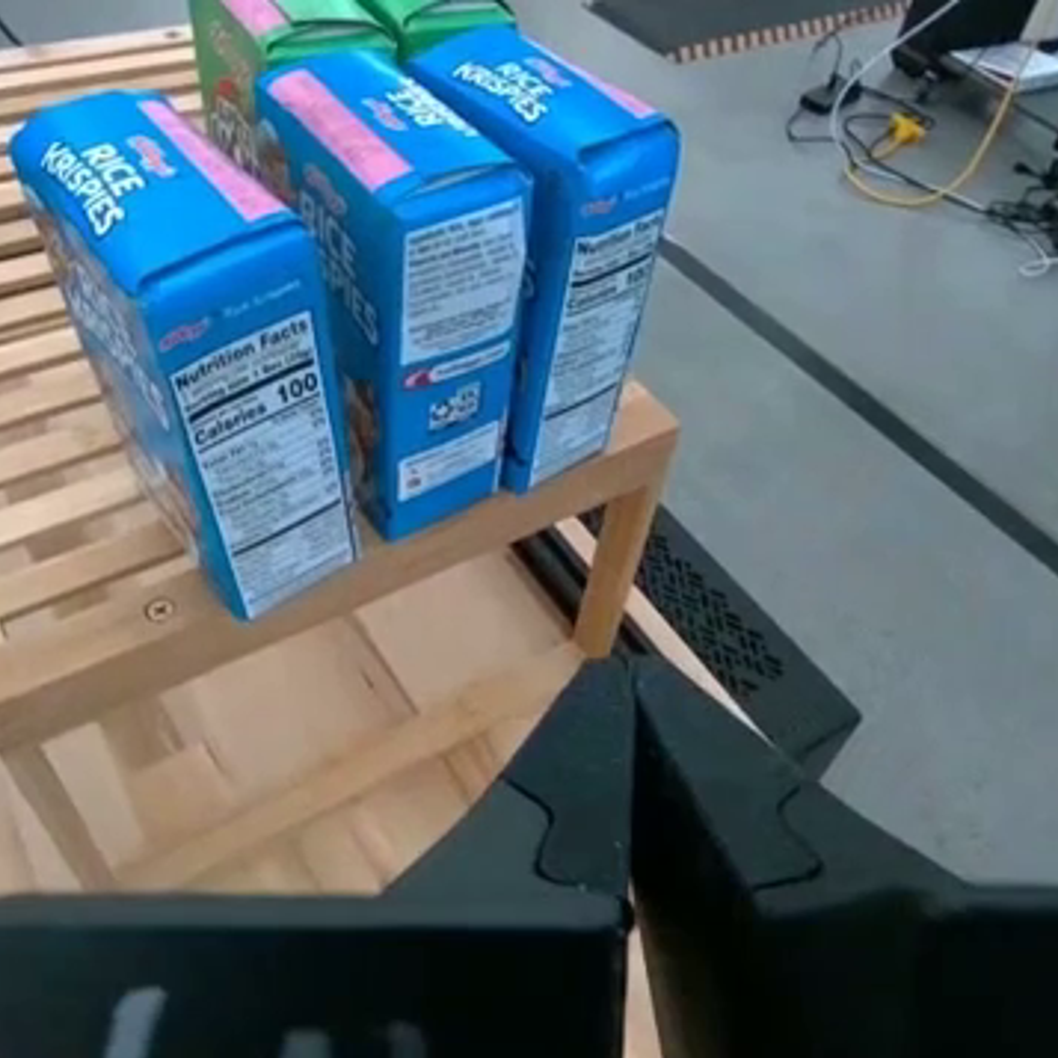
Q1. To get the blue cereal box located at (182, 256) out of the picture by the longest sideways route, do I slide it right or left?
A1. right

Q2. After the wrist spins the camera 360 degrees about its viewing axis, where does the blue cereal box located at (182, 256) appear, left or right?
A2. left

